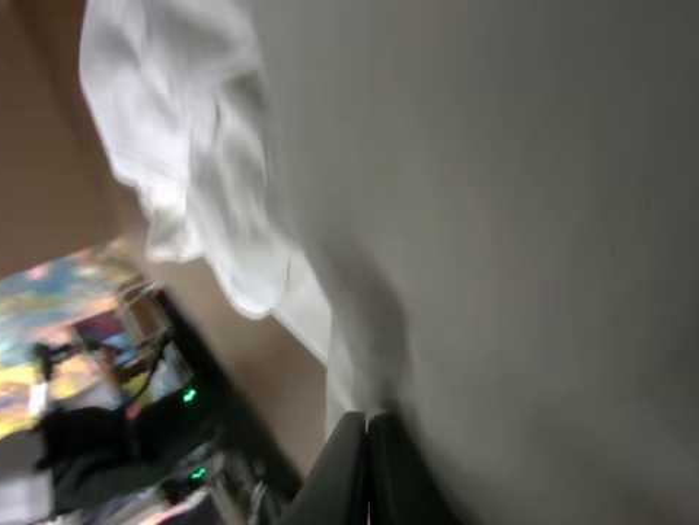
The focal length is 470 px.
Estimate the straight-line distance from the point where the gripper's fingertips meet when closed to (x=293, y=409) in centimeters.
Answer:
21.4

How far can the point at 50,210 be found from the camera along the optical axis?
75.2cm

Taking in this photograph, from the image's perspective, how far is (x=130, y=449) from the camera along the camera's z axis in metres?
0.42

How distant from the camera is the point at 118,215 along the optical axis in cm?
69.7

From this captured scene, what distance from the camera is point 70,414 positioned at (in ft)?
1.41

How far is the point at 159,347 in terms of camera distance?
0.54 m

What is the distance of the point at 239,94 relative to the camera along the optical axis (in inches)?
6.05

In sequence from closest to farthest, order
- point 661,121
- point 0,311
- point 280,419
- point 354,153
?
point 661,121, point 354,153, point 280,419, point 0,311

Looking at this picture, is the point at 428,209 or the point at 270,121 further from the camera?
the point at 270,121

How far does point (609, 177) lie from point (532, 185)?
0.01 metres

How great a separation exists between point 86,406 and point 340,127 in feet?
1.43

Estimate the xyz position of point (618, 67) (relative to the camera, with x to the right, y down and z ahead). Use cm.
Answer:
(3.8, -2.7, 6.5)

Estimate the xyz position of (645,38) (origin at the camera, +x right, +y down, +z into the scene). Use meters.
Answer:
(0.040, -0.030, 0.061)

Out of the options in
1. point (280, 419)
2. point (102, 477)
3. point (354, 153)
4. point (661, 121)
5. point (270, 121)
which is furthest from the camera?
point (102, 477)

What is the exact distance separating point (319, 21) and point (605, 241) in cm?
8.1

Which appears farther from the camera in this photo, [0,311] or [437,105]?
[0,311]

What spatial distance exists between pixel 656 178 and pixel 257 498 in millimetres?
432

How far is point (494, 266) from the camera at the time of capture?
9.7 centimetres

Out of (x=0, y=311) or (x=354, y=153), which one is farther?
(x=0, y=311)

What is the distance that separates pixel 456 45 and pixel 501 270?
1.73 inches

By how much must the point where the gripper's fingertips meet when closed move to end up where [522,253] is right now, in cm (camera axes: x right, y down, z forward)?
(2.9, -3.6, -0.5)

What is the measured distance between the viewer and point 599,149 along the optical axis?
71 mm

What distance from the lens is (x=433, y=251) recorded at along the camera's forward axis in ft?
0.36

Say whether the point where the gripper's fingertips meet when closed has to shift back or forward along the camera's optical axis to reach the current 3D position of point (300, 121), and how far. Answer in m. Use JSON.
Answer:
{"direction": "forward", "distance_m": 0.041}

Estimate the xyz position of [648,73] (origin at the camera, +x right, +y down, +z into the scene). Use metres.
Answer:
(0.041, -0.026, 0.062)

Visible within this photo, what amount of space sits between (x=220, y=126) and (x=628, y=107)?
0.13 m

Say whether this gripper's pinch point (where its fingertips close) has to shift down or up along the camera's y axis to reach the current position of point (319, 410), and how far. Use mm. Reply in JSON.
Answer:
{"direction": "down", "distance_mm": 44}
